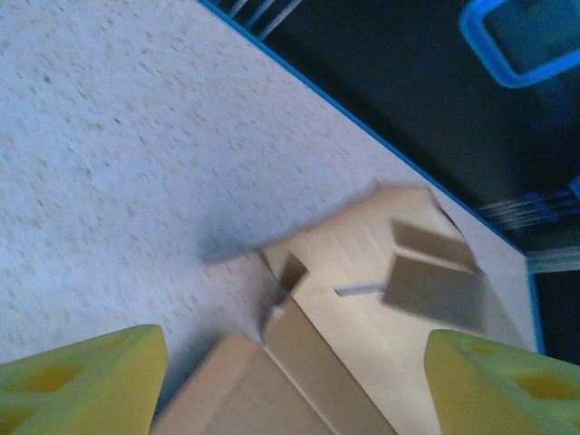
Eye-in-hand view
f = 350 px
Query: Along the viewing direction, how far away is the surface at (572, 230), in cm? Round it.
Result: About 68 cm
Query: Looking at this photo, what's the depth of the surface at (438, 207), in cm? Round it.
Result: About 18 cm
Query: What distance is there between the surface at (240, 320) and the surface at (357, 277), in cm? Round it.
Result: About 10 cm
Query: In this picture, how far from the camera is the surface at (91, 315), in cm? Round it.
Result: About 21 cm
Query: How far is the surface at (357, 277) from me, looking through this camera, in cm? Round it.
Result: About 25 cm
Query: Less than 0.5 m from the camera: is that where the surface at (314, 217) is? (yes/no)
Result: Yes
